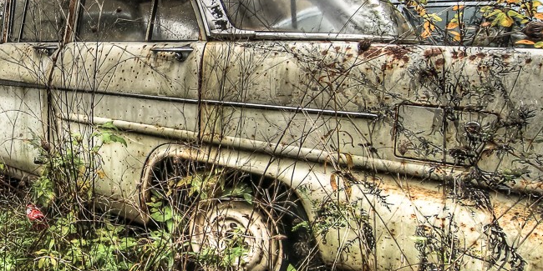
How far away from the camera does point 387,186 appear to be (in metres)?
1.96

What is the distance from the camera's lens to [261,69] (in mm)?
2149

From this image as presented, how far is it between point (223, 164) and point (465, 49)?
3.67ft

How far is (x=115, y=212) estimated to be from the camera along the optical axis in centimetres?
293

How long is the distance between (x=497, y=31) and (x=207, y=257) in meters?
1.90

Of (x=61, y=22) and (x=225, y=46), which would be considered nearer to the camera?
(x=225, y=46)

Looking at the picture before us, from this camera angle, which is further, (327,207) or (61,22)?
(61,22)

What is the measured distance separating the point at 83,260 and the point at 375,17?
1.85m

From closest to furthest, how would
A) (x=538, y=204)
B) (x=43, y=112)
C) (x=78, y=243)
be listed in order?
1. (x=538, y=204)
2. (x=78, y=243)
3. (x=43, y=112)

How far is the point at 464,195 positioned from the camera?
177cm

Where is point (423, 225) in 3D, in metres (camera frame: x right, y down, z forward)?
(0.52, 0.31, 1.81)

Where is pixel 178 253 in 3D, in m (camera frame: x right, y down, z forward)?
(-0.35, 0.43, 1.80)

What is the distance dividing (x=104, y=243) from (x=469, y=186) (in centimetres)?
154

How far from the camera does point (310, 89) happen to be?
80.4 inches

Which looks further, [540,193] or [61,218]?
[61,218]

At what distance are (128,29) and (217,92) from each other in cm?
91

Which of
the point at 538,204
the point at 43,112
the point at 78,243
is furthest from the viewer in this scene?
the point at 43,112

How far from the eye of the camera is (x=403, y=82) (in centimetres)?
187

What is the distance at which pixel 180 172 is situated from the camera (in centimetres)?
235

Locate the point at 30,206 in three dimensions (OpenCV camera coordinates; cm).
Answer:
(-114, 33, 218)

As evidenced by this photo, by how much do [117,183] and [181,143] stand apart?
21.3 inches

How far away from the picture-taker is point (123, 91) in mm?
2615

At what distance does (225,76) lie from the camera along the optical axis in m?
2.22
